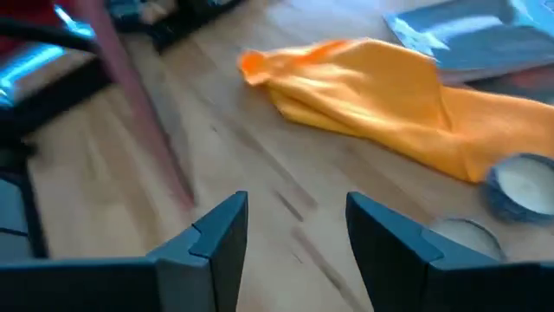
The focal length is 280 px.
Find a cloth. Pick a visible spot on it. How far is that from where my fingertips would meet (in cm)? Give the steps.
Where the fingertips would meet: pixel (303, 204), depth ≈ 10.9 cm
Cloth: pixel (372, 87), depth ≈ 34.6 cm
Ahead = object depth - fingertip depth = 34.6 - 10.9 = 23.7 cm
Right of the fingertips ≈ 10.8 cm
Down from the fingertips ≈ -10.4 cm
Distance = √(ahead² + right² + down²) = √(23.7² + 10.8² + (-10.4)²) = 28.0 cm
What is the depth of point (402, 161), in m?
0.308
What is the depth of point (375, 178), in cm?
30.4
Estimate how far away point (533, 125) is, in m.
0.278
